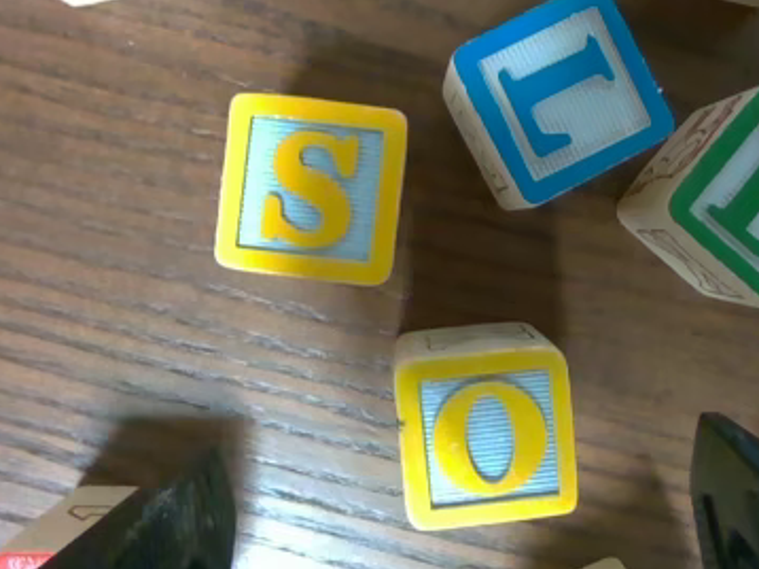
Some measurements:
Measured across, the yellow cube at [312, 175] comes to 1.2 in.
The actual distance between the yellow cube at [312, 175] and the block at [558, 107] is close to 1.7 in.
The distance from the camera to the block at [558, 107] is 4.6 in.
